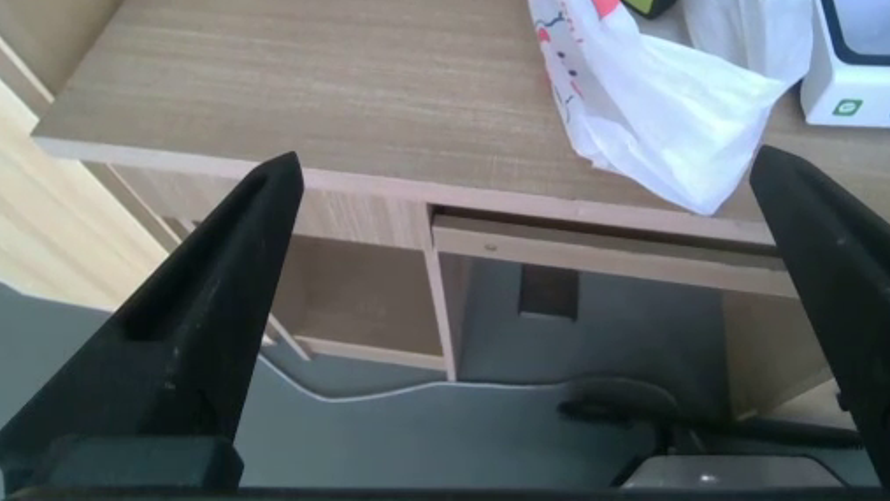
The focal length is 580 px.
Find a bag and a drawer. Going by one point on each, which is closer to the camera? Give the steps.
Bag: at (664, 99), depth ≈ 35.5 cm
Drawer: at (374, 220), depth ≈ 52.7 cm
Comparison: 35.5 < 52.7
Closer: bag
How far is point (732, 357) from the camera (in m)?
1.034
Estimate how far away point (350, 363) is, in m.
1.078
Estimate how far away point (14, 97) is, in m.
0.485
